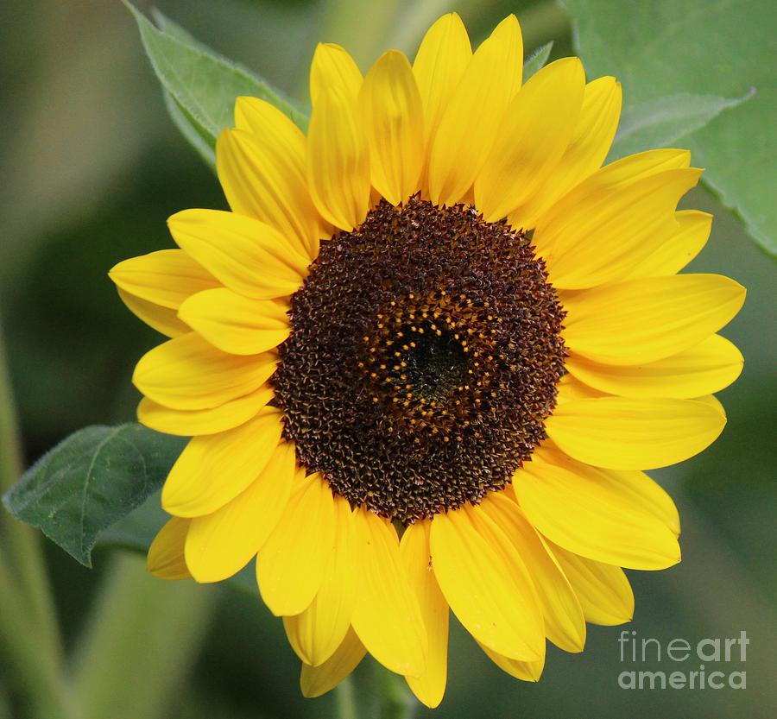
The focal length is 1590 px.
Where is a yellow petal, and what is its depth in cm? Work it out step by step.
Location: (476, 113)
Edges: (436, 203), (514, 16)
Size in the image = √((514 − 436)² + (203 − 16)²) = 203 px
Actual size ≈ 4.0 cm
Distance = focal length × actual size ÷ size in the image = 1590 × 4.0 ÷ 203 = 31.3 cm
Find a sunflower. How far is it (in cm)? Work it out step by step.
Location: (432, 361)
Edges: (323, 692), (509, 19)
Size in the image = √((509 − 323)² + (692 − 19)²) = 698 px
Actual size ≈ 14.1 cm
Distance = focal length × actual size ÷ size in the image = 1590 × 14.1 ÷ 698 = 32.1 cm
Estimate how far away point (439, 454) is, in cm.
33.5
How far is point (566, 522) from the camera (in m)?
0.327
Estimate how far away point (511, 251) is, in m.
0.333
